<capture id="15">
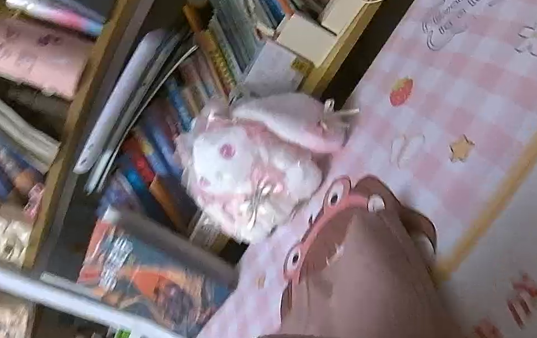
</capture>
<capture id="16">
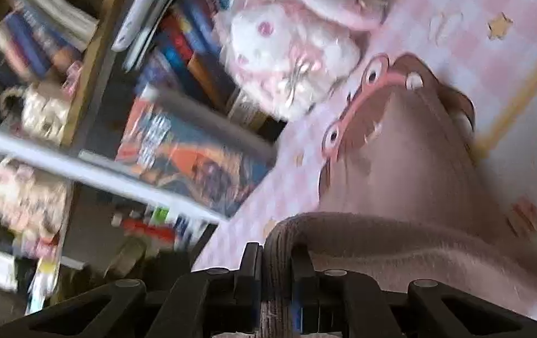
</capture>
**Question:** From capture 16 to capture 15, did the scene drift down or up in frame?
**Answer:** down

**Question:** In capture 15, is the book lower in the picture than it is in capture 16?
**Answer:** yes

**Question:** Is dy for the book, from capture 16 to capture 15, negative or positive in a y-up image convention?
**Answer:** negative

